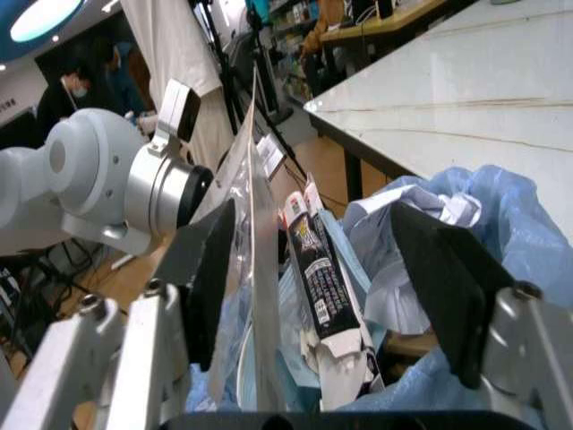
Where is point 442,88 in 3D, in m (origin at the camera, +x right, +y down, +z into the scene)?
(0.296, -0.178, 0.538)

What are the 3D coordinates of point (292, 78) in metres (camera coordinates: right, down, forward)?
(0.114, -1.452, 4.086)

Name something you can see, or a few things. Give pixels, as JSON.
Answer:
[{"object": "black-and-red printed wrapper", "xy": [318, 278]}]

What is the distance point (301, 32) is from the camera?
3.340 m

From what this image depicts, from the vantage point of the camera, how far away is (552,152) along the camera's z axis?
304 mm

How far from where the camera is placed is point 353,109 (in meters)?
0.663

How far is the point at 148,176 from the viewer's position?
0.288m

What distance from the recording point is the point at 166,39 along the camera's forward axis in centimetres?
109.4

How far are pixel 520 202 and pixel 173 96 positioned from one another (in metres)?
0.295

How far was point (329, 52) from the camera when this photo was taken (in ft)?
7.229

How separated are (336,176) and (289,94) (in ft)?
7.850

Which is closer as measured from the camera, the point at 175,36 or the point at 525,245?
the point at 525,245

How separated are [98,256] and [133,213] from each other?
310.1 centimetres

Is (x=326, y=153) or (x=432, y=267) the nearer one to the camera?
(x=432, y=267)

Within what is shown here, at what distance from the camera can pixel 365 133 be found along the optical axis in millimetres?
542

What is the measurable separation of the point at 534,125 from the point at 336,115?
15.59 inches

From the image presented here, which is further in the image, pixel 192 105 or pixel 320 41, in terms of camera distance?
pixel 320 41

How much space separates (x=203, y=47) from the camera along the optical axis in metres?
1.151
